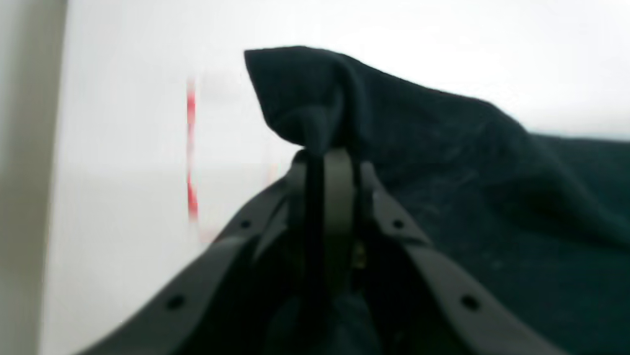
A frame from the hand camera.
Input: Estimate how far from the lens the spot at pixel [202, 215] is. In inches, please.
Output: 13.0 inches, roughly.
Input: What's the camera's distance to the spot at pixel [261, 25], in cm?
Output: It's about 38.5 centimeters away.
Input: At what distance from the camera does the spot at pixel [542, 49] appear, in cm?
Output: 31.8 centimeters from the camera.
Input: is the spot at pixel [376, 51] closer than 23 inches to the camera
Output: Yes.
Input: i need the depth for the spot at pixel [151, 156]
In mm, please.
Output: Close to 360 millimeters.
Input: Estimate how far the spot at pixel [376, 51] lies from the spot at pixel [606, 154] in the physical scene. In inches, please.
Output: Around 8.7 inches.
